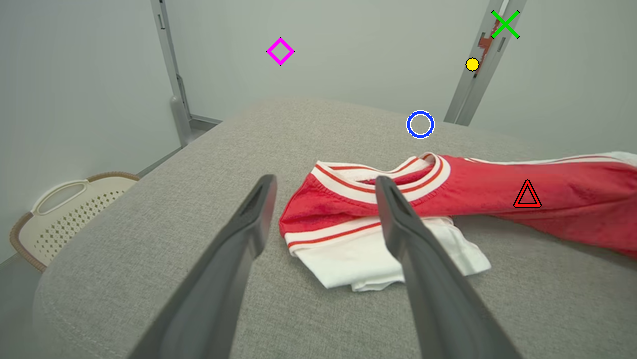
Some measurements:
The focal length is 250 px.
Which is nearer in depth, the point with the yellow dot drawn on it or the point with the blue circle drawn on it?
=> The point with the blue circle drawn on it
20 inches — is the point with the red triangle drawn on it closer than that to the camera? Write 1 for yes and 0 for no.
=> 1
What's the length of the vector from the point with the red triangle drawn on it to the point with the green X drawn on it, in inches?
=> About 23.8 inches
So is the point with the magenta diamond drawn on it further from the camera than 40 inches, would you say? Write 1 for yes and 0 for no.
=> 0
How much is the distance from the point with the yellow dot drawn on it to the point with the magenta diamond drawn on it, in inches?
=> About 22.4 inches
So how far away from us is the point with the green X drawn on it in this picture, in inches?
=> About 23.0 inches
